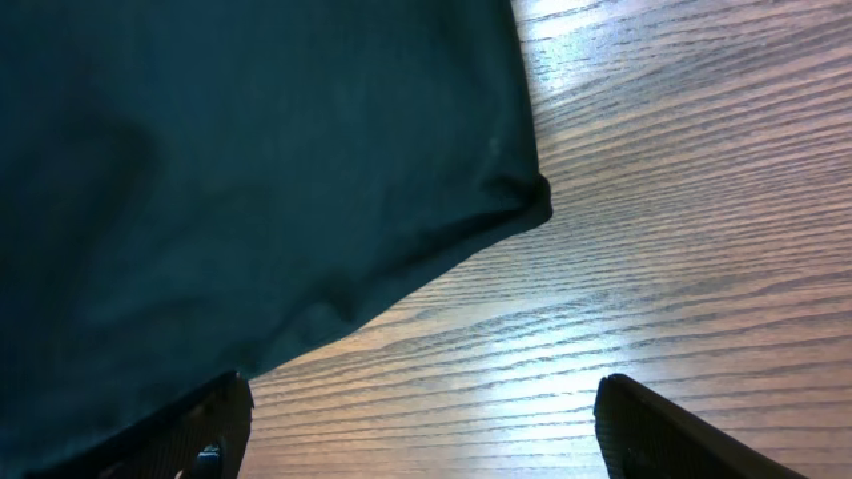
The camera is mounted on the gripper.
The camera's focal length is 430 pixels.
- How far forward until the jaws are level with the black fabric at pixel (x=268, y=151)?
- 5.6 in
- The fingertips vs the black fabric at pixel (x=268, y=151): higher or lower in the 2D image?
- lower
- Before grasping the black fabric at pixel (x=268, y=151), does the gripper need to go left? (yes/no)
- yes
